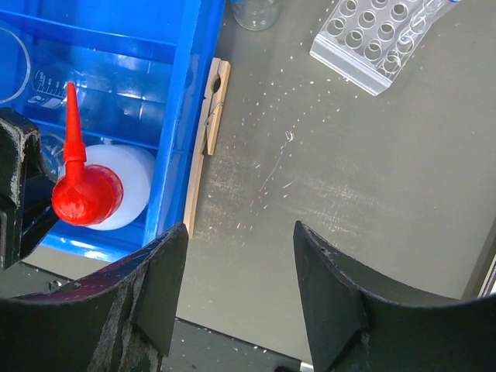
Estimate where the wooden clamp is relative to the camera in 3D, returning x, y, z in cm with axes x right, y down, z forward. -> (-3.1, -9.7, 29.7)
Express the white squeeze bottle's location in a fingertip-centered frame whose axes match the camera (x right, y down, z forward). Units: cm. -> (-8.7, -2.3, 4.1)
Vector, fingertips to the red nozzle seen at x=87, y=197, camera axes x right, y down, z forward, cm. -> (-9.1, -1.5, 2.8)
